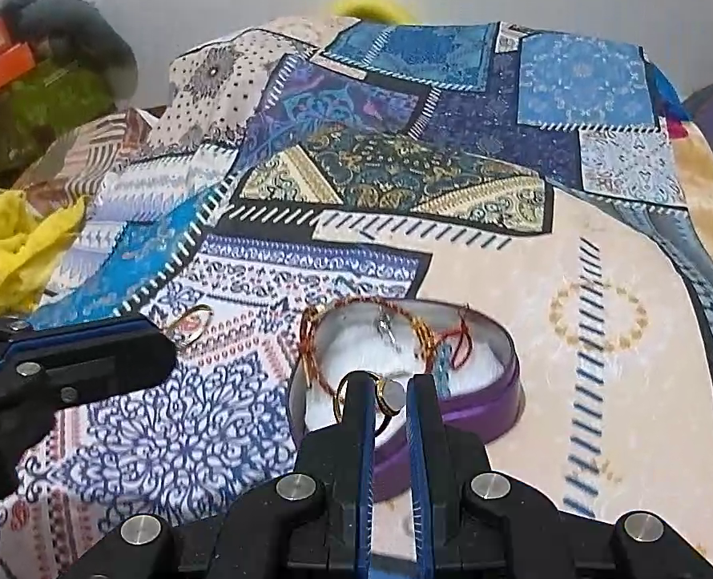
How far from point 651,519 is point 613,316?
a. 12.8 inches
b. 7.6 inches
b
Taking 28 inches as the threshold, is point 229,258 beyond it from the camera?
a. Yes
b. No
b
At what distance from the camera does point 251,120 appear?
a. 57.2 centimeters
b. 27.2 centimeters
a
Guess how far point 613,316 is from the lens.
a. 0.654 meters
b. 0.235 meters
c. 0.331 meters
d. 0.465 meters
b
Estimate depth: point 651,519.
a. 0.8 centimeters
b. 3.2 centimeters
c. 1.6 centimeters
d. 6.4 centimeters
d
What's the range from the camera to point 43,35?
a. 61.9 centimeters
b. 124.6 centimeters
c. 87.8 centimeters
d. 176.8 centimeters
b
